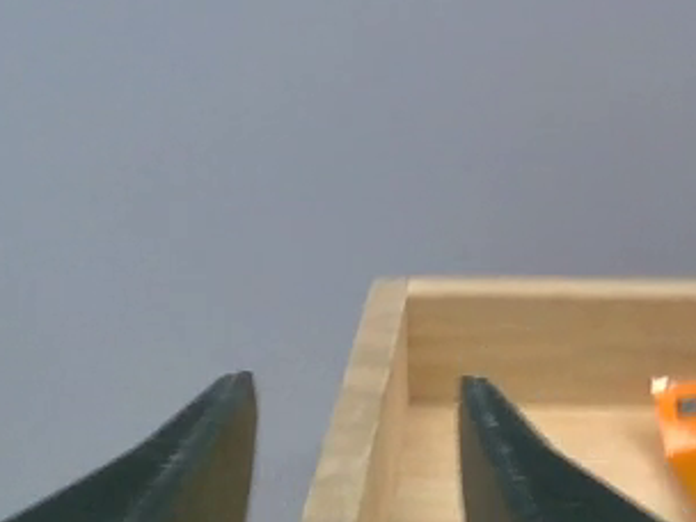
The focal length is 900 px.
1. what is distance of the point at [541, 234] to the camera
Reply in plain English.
Maybe 46.2 cm.
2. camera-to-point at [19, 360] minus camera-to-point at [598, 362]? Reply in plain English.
It's 18.8 cm farther away.
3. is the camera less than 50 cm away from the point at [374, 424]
Yep.
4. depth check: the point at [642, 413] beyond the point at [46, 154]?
Nope.
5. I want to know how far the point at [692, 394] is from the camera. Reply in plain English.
It's 31.8 cm away.
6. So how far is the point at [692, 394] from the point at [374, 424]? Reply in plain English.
Looks like 13.0 cm.
